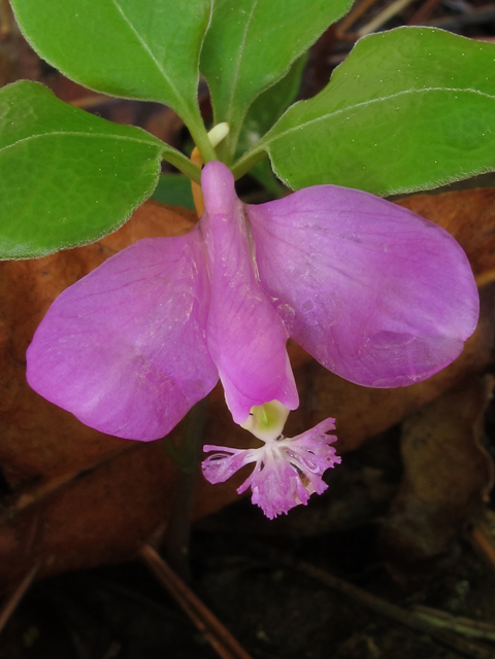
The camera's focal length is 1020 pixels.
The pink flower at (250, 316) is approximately 2.5 centimeters in width.
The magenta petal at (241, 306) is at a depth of 5.6 centimeters.
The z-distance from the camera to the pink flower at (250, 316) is 5.6 centimeters.
